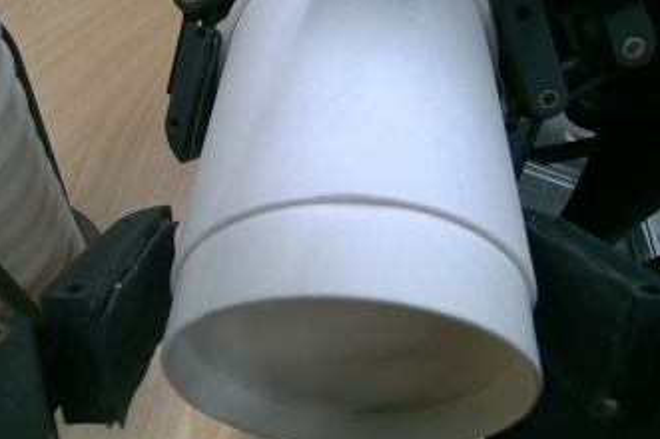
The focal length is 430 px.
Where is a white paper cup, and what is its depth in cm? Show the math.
Pixel: (337, 128)
Opposite edges: (192, 204), (519, 204)
Size in the image = 519 - 192 = 327 px
Real size ≈ 5.6 cm
Depth = focal length * real size / size in the image = 430 * 5.6 / 327 = 7.4 cm
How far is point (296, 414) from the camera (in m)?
0.09
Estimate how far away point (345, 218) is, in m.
0.06
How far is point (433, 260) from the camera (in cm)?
6.1
